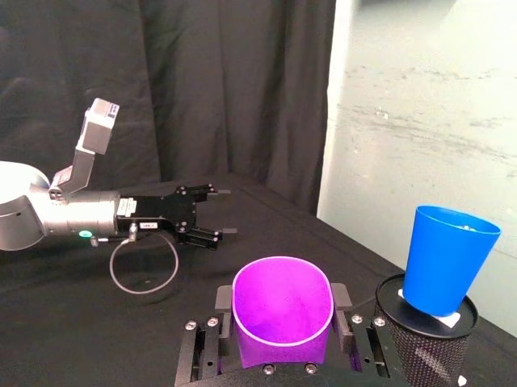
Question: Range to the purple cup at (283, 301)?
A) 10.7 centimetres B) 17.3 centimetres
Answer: B

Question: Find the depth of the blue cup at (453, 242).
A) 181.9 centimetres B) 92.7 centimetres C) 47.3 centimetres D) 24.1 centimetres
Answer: D

